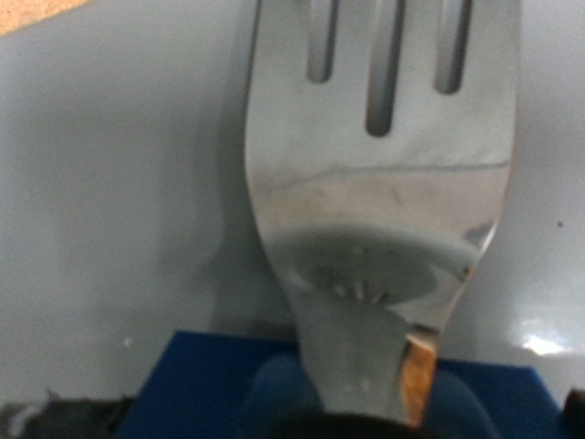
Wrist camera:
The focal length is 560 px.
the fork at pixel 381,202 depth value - 0.087 m.
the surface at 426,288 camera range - 0.083 m.
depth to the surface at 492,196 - 0.087 m.
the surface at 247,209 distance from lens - 0.092 m.
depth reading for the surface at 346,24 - 0.093 m.
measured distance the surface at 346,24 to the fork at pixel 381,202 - 0.030 m.
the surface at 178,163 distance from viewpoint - 0.094 m.
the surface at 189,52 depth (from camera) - 0.096 m.
